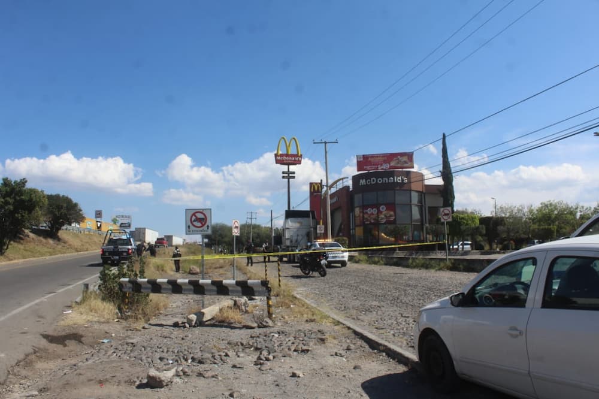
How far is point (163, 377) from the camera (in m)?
5.160
